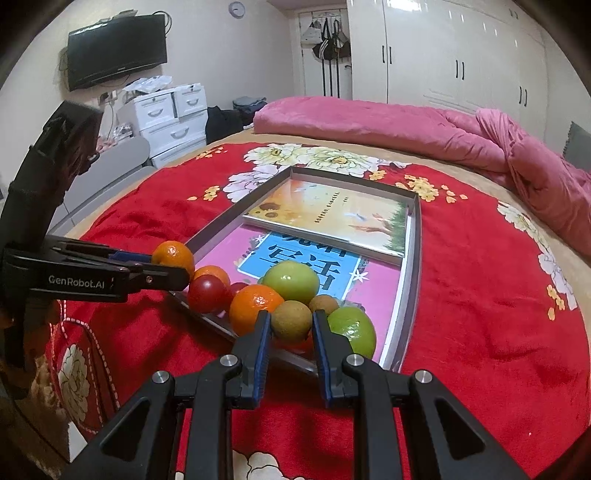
**Question:** Along the viewing direction, how far away is the spot at pixel (x=453, y=242)? No need to be exact.
**Answer:** around 24 centimetres

**Question:** More than 30 centimetres between the camera and the small brown fruit at (x=291, y=321)? Return a boolean.
**Answer:** false

**Question:** Give the depth of the spot at pixel (x=125, y=129) relative to the camera. No need to be exact.
**Answer:** around 90 centimetres

**Question:** Let me know the depth of the spot at pixel (x=234, y=319). No need to be exact.
**Answer:** around 14 centimetres

**Question:** Depth reading at the spot at pixel (x=250, y=134)? No need to be exact.
**Answer:** around 79 centimetres

**Question:** Estimate the real-world distance between the small brown fruit at (x=291, y=321) and the spot at pixel (x=136, y=188). No need to be exact.
**Answer:** around 52 centimetres

**Question:** the camera and the spot at pixel (x=305, y=113) less than 200 centimetres apart? Return a boolean.
**Answer:** true

**Question:** how far between the spot at pixel (x=284, y=171) and the spot at pixel (x=305, y=113)
No need to be exact.
**Answer:** around 49 centimetres

